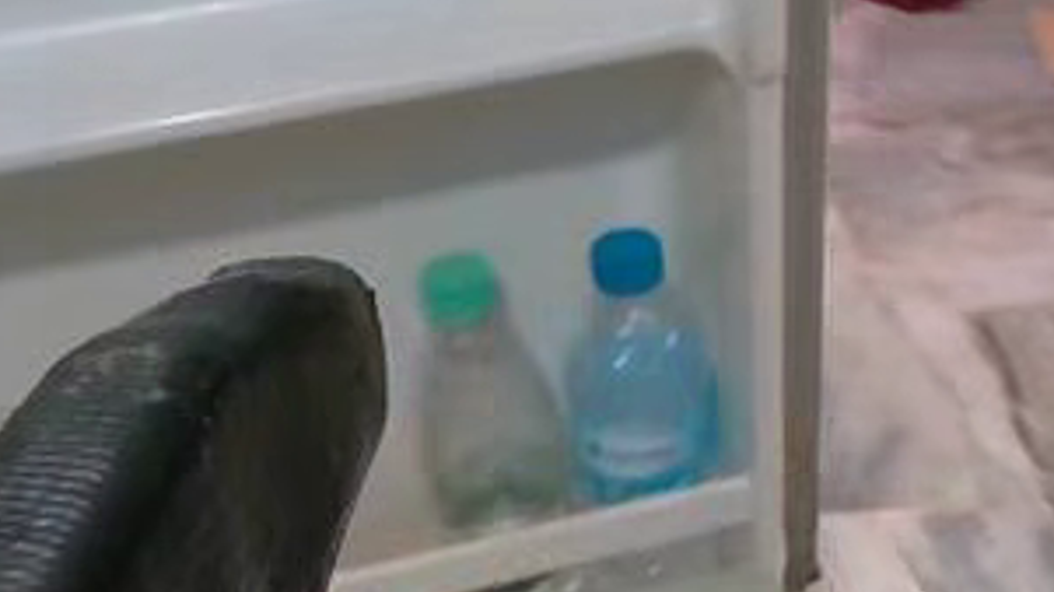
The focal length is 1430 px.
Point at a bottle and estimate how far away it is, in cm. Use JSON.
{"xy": [495, 443], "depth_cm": 59.1}
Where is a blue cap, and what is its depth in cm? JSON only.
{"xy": [628, 257], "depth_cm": 57.0}
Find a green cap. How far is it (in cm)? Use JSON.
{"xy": [456, 281], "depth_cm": 55.2}
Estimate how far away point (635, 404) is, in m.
0.62
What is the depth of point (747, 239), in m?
0.57
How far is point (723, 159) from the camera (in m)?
0.58
